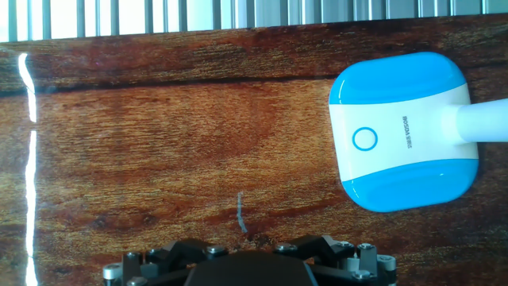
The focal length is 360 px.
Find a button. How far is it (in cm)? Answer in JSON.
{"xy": [363, 136], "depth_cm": 39.8}
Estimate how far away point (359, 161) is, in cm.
39.8
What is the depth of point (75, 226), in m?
0.421
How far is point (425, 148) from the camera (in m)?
0.396
